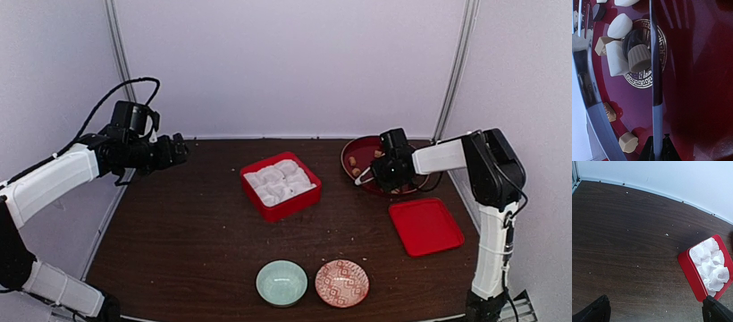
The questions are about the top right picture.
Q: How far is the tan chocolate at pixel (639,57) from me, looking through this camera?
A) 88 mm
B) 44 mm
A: A) 88 mm
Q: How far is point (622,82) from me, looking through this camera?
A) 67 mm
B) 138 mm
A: B) 138 mm
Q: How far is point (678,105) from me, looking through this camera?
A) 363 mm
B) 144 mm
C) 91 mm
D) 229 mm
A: C) 91 mm
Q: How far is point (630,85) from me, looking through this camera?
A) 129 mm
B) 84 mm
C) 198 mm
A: A) 129 mm
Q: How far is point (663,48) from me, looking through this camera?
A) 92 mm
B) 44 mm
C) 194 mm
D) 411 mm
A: A) 92 mm
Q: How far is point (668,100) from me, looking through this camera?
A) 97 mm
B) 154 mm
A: A) 97 mm
